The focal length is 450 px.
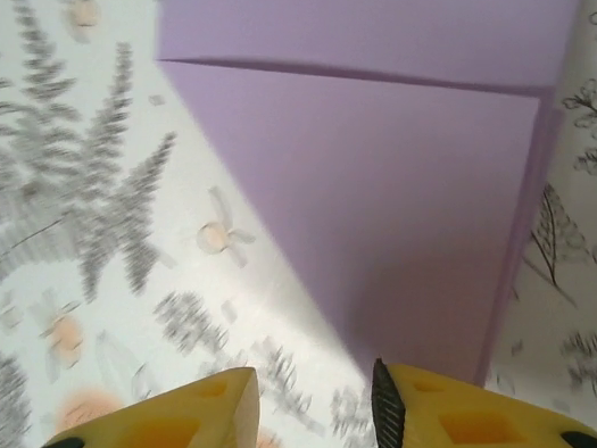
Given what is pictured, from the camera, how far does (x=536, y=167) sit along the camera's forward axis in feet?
0.309

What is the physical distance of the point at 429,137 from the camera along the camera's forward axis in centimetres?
10.1

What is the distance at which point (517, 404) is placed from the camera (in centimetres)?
7.0

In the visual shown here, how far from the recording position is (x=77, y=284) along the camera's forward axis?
0.145 meters

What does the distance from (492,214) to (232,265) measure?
0.225 feet

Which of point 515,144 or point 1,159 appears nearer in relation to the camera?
point 515,144

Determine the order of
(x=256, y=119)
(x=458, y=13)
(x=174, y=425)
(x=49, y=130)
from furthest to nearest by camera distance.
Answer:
(x=49, y=130)
(x=256, y=119)
(x=458, y=13)
(x=174, y=425)

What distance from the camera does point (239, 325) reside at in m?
0.127

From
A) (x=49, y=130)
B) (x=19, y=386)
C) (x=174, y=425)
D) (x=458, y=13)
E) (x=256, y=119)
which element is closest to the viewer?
(x=174, y=425)

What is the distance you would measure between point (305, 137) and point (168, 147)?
0.040 metres

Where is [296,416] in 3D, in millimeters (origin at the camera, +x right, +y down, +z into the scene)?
(-1, 54, 126)

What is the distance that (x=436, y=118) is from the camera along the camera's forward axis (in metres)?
0.100

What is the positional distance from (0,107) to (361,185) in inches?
4.67

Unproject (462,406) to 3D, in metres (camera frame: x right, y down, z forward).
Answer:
(0.026, 0.029, 0.070)

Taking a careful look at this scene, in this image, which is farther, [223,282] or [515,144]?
[223,282]

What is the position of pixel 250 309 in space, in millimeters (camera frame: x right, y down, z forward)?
(-13, 24, 125)

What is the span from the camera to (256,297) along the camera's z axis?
0.405 ft

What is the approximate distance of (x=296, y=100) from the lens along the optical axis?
4.33 inches

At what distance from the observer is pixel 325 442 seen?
124 mm

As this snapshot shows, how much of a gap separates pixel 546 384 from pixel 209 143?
10.3cm

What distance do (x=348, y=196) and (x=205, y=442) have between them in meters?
0.065

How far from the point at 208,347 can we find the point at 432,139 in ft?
0.281
